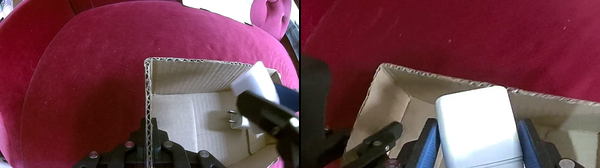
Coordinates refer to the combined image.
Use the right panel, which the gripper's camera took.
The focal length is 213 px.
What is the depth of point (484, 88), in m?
0.12
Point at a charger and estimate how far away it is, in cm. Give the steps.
Location: (479, 133)
Edge pixels: (442, 147), (517, 131)
Size in the image = sqrt((517 - 442)**2 + (147 - 131)**2) = 77 px
Actual size ~ 4.0 cm
Depth = focal length * actual size / size in the image = 213 * 4.0 / 77 = 11.1 cm
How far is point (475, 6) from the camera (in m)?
0.28
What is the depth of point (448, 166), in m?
0.10
